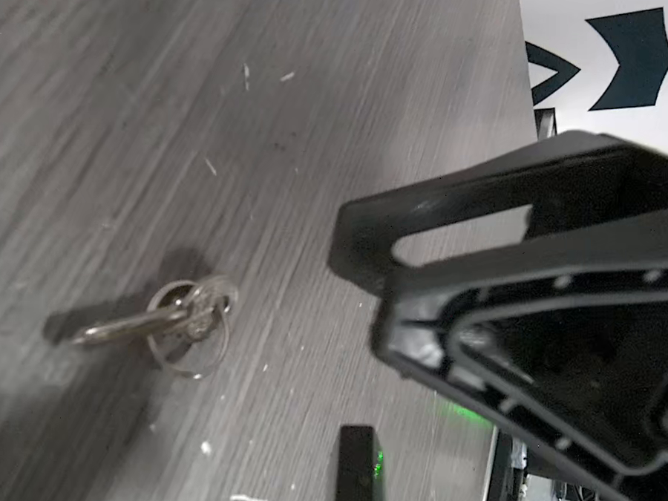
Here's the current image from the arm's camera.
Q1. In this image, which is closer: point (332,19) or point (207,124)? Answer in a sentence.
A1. Point (207,124) is closest.

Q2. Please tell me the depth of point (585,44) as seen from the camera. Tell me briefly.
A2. About 47.4 centimetres.

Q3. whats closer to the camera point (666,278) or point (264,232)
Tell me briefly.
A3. Point (666,278).

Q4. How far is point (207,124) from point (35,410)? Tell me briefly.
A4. Roughly 6.7 centimetres in a straight line.

